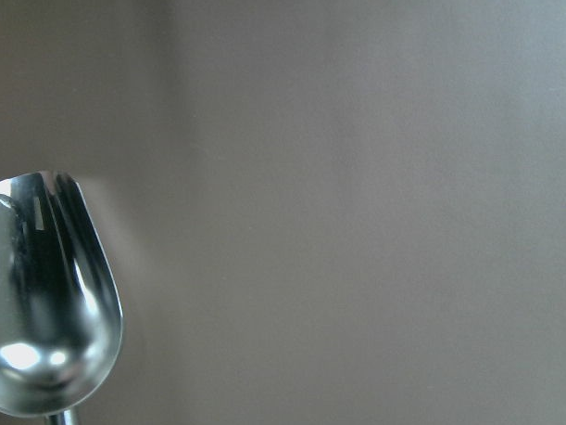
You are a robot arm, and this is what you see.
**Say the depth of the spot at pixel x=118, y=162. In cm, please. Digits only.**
28.5

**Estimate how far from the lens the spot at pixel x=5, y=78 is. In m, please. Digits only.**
0.275

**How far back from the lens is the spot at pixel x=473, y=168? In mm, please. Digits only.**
307

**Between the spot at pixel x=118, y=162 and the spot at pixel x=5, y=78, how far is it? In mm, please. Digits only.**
89

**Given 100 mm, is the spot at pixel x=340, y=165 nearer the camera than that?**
No

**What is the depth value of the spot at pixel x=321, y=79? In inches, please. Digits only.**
11.5

